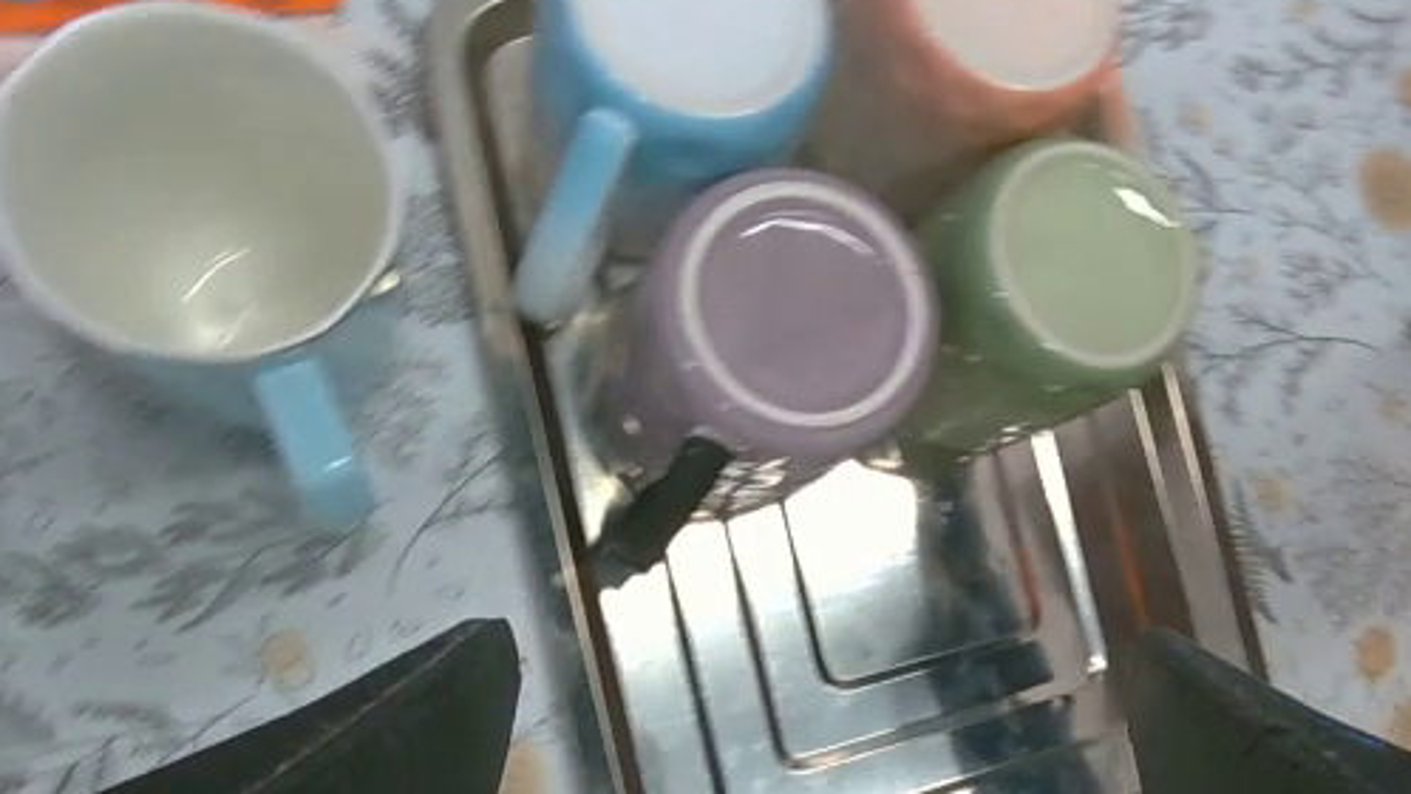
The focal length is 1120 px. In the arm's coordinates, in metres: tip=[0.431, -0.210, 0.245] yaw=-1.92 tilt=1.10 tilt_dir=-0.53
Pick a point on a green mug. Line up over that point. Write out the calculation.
Green mug: at (1061, 259)
Spot straight below the gripper: (589, 692)
Gap right in the picture ≈ 0.119 m
Gap up in the picture ≈ 0.126 m
Picture right, in the arm's axes = (cos(yaw), sin(yaw)) = (cos(-1.92), sin(-1.92)) = (-0.342, -0.940)
Picture up, in the arm's axes = (-sin(yaw), cos(yaw)) = (0.940, -0.342)
Move = gap right · picture right + gap up · picture up = 0.119 · (-0.342, -0.940) + 0.126 · (0.940, -0.342) = (0.078, -0.155) m
New position = tip + move = (0.431, -0.210) + (0.078, -0.155) = (0.509, -0.365) m
Length of the move = √(0.078² + (-0.155)²) = 0.174 m
Lined up already (within 0.02 m)? 0.174 ≥ 0.02, so no
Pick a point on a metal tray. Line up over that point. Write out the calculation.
Metal tray: at (854, 730)
Spot straight below the gripper: (589, 692)
Gap right in the picture ≈ 0.091 m
Gap up in the picture ≈ -0.011 m
Picture right, in the arm's axes = (cos(yaw), sin(yaw)) = (cos(-1.92), sin(-1.92)) = (-0.342, -0.940)
Picture up, in the arm's axes = (-sin(yaw), cos(yaw)) = (0.940, -0.342)
Move = gap right · picture right + gap up · picture up = 0.091 · (-0.342, -0.940) + (-0.011) · (0.940, -0.342) = (-0.041, -0.082) m
New position = tip + move = (0.431, -0.210) + (-0.041, -0.082) = (0.390, -0.292) m
Length of the move = √((-0.041)² + (-0.082)²) = 0.092 m
Lined up already (within 0.02 m)? 0.092 ≥ 0.02, so no
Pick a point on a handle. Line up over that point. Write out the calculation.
Handle: at (562, 248)
Spot straight below the gripper: (589, 692)
Gap right in the picture ≈ -0.021 m
Gap up in the picture ≈ 0.123 m
Picture right, in the arm's axes = (cos(yaw), sin(yaw)) = (cos(-1.92), sin(-1.92)) = (-0.342, -0.940)
Picture up, in the arm's axes = (-sin(yaw), cos(yaw)) = (0.940, -0.342)
Move = gap right · picture right + gap up · picture up = -0.021 · (-0.342, -0.940) + 0.123 · (0.940, -0.342) = (0.123, -0.022) m
New position = tip + move = (0.431, -0.210) + (0.123, -0.022) = (0.554, -0.232) m
Length of the move = √(0.123² + (-0.022)²) = 0.125 m
Lined up already (within 0.02 m)? 0.125 ≥ 0.02, so no
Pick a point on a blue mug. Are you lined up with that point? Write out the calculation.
Blue mug: at (684, 12)
Spot straight below the gripper: (589, 692)
Gap right in the picture ≈ 0.003 m
Gap up in the picture ≈ 0.180 m
Picture right, in the arm's axes = (cos(yaw), sin(yaw)) = (cos(-1.92), sin(-1.92)) = (-0.342, -0.940)
Picture up, in the arm's axes = (-sin(yaw), cos(yaw)) = (0.940, -0.342)
Move = gap right · picture right + gap up · picture up = 0.003 · (-0.342, -0.940) + 0.180 · (0.940, -0.342) = (0.168, -0.064) m
New position = tip + move = (0.431, -0.210) + (0.168, -0.064) = (0.599, -0.274) m
Length of the move = √(0.168² + (-0.064)²) = 0.180 m
Lined up (within 0.02 m)? 0.180 ≥ 0.02, so no
